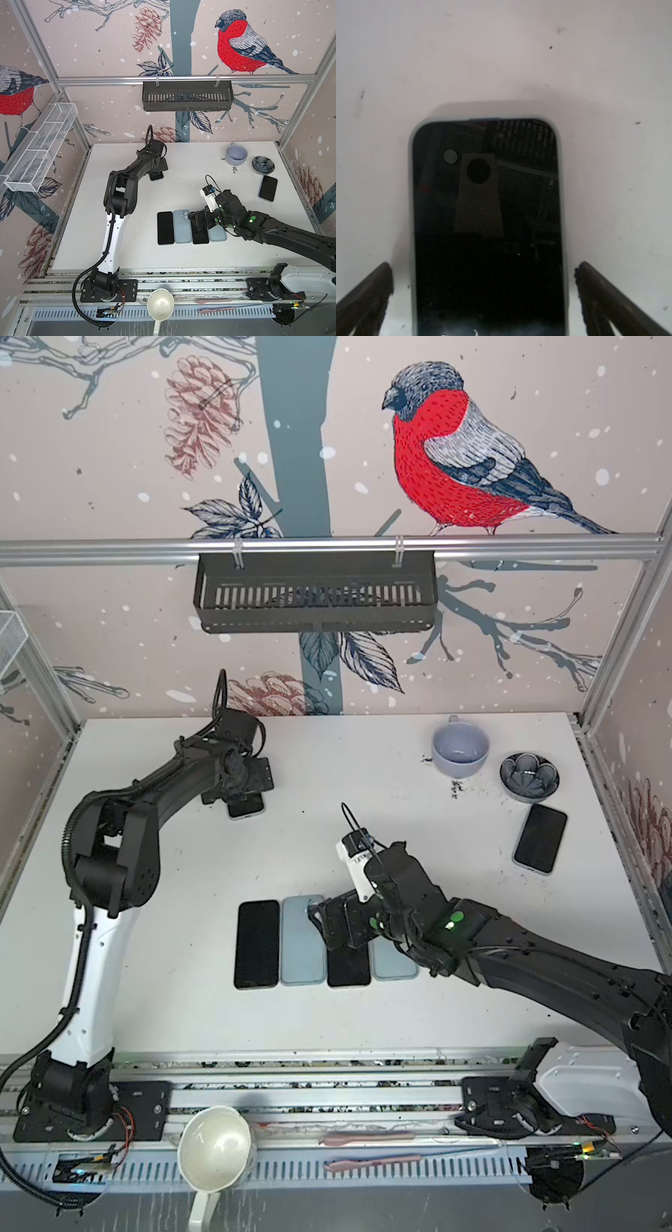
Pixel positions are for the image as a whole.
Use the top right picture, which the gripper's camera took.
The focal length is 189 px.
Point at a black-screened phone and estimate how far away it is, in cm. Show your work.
Position in the image: (486, 218)
Opposite edges: (413, 229), (561, 226)
Size in pixels = sqrt((561 - 413)^2 + (229 - 226)^2) = 148 px
Actual size: about 7.0 cm
Distance from the camera = focal length * actual size / size in pixels = 189 * 7.0 / 148 = 8.9 cm
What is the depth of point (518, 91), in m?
0.102
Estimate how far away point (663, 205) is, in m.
0.104
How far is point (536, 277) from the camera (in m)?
0.089
